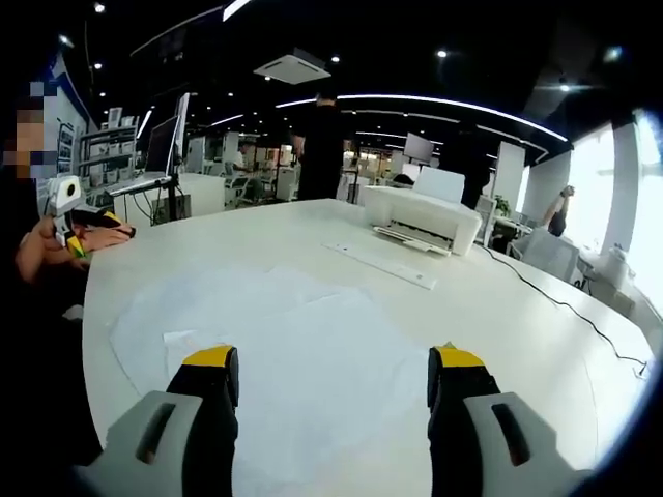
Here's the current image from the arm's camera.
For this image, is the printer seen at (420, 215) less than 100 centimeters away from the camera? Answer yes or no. yes
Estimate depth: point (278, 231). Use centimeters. approximately 61.9 centimeters
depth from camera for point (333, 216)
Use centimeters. approximately 85.0 centimeters
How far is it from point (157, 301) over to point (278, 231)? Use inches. approximately 15.9 inches
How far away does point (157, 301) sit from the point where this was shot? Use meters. approximately 0.257 meters
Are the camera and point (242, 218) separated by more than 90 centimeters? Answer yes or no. no
